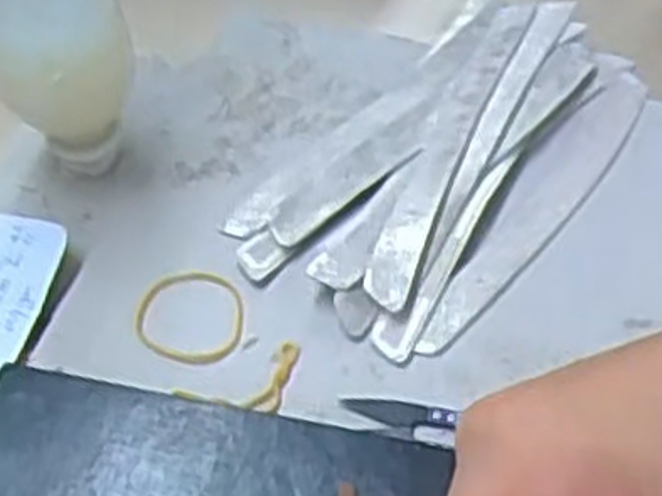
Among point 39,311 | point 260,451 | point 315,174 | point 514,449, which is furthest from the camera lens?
point 315,174

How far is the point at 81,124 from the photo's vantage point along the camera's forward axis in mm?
480

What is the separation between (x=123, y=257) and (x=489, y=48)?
196mm

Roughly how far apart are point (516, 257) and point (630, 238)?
0.05 meters

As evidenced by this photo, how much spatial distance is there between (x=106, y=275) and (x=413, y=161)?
13.7 centimetres

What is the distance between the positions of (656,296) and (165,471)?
0.21 metres

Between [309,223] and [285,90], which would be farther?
[285,90]

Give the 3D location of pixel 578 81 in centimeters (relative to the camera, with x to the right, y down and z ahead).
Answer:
(11.3, -7.6, 55.0)

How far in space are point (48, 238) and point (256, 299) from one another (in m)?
0.09

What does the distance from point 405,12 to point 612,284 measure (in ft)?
0.64

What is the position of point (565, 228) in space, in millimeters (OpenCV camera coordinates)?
(98, -8, 498)

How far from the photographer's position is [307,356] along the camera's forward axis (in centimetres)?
45.6

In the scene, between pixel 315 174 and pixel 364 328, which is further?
pixel 315 174

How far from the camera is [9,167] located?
0.51 m

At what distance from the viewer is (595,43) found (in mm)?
567

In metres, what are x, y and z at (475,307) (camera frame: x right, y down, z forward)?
(0.057, 0.024, 0.470)

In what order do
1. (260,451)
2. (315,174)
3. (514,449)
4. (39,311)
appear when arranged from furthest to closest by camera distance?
(315,174), (39,311), (260,451), (514,449)

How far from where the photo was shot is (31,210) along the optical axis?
0.50m

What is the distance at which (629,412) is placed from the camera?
0.21m

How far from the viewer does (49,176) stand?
20.05 inches

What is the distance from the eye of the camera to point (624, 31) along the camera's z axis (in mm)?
587

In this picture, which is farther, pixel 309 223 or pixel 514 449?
pixel 309 223

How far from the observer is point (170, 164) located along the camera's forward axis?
20.49 inches
